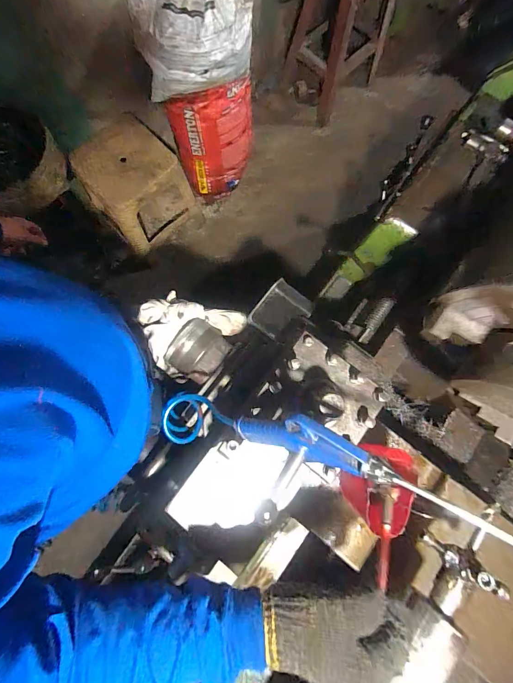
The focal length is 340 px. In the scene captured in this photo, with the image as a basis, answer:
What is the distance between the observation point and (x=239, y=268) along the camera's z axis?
163.4 cm

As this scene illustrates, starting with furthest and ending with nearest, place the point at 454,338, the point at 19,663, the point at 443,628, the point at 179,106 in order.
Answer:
1. the point at 179,106
2. the point at 454,338
3. the point at 443,628
4. the point at 19,663

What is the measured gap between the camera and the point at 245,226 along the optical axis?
5.260 feet

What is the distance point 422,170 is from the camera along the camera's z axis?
0.848 m

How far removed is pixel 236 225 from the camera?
5.255 feet

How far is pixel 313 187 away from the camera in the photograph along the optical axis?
1694mm

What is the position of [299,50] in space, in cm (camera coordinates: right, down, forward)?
(21.0, -148.7, 154.7)

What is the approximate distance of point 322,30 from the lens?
1.476 metres

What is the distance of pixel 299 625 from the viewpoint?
1.202 ft

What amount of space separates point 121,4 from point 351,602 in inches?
56.96

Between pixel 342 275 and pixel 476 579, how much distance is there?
87.9 cm

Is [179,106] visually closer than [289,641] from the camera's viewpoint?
No

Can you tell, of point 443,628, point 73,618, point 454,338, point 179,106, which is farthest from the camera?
point 179,106

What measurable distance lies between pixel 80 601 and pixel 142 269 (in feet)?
4.446

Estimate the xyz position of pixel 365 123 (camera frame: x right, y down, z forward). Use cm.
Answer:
(58.2, -120.4, 172.5)

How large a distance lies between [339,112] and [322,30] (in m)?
0.383

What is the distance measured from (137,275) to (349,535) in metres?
1.334

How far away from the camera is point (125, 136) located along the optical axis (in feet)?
3.631

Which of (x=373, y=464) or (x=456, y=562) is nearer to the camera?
(x=373, y=464)

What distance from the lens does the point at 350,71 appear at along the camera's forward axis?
5.309 ft

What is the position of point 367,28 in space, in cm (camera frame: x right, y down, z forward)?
(52.5, -150.5, 145.9)

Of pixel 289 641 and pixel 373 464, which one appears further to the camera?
pixel 289 641

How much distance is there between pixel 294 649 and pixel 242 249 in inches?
58.18
